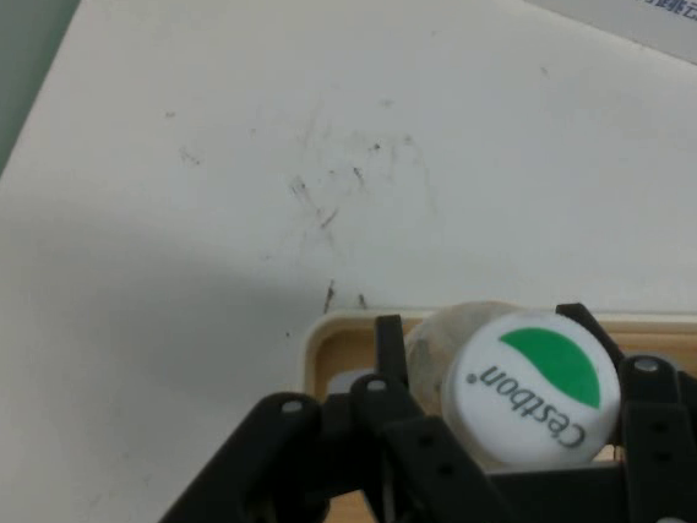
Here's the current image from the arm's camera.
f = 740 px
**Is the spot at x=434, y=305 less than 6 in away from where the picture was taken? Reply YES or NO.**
NO.

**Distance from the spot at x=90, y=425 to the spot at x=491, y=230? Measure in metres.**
0.215 m.

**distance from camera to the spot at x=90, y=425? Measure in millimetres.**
359 mm.

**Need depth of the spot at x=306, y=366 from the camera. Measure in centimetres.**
34.1 cm.

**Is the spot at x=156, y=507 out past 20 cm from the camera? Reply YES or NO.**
YES.

